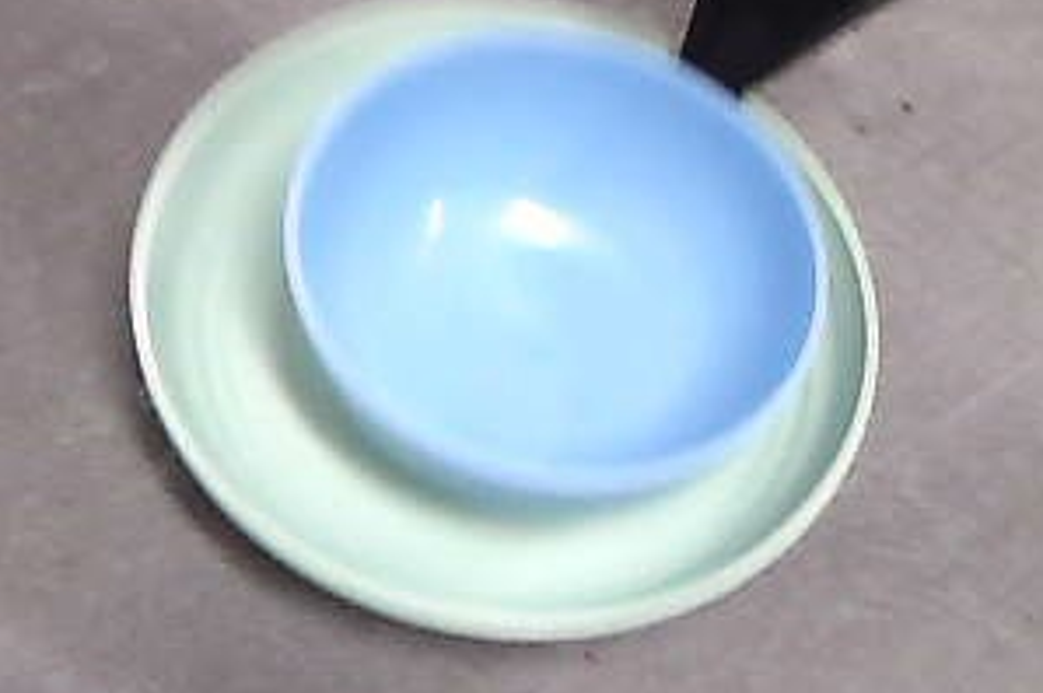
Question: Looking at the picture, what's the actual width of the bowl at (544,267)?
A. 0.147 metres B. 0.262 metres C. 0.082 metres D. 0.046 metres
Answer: A.

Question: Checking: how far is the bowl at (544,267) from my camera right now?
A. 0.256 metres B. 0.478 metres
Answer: B.

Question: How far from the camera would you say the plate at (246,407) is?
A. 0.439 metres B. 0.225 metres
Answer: A.

